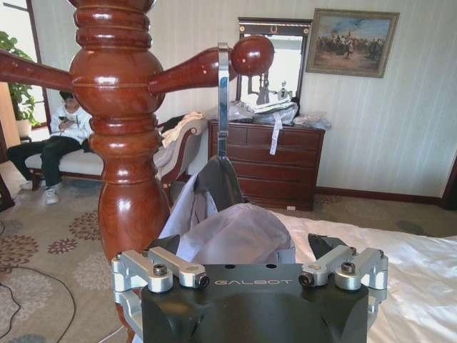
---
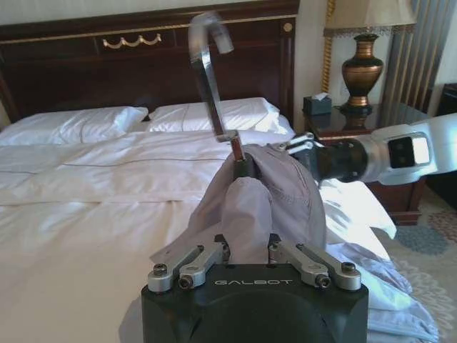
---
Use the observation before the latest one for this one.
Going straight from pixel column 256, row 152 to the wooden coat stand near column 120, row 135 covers 2.7 metres.
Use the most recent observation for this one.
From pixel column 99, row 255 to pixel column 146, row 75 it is 1.3 metres.
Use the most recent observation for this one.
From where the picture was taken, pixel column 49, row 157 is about 1.2 metres away.
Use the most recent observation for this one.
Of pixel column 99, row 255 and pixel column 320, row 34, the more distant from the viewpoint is pixel column 320, row 34.
